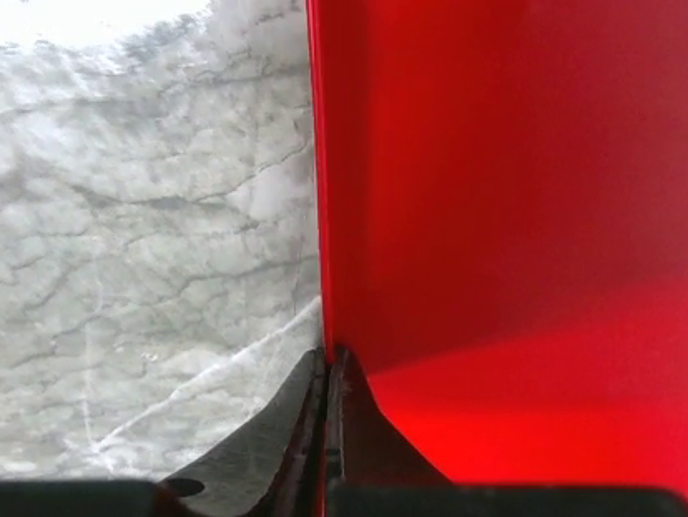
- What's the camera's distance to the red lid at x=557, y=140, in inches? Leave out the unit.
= 4.3
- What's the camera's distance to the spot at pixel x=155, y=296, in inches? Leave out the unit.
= 5.5
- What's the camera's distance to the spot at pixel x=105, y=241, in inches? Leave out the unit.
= 5.0
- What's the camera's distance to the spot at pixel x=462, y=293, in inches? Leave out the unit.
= 5.2
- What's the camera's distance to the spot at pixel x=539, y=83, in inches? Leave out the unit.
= 4.0
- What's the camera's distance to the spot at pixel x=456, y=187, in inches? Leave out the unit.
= 4.5
